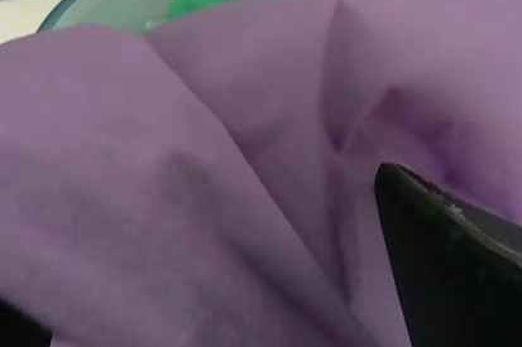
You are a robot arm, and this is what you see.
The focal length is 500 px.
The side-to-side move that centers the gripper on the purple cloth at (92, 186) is 2.7 cm to the left.
